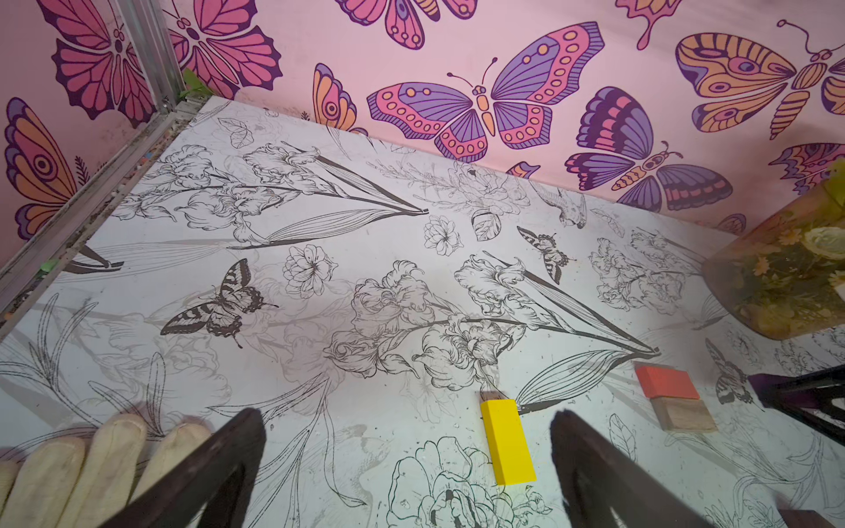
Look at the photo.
If crop_x is updated from the plain-wood block located at (682, 415)'s center x to the yellow rectangular block located at (503, 424)'s center x, does the crop move toward the left or right?
=> left
Suppose the plain-wood block located at (682, 415) stays put and the yellow rectangular block located at (503, 424) is blown toward it. Would the yellow rectangular block located at (503, 424) drift to the right in the photo?
=> yes
